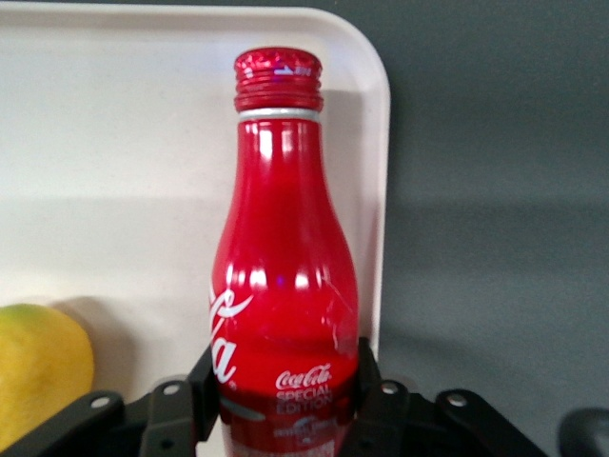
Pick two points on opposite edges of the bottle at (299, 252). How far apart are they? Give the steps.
Real span ≈ 4.1 cm
Edges: (217, 252), (348, 252)
Span in pixels = 348 − 217 = 131 px
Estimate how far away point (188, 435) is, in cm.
7.9
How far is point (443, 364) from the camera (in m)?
0.168
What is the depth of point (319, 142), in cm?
11.3
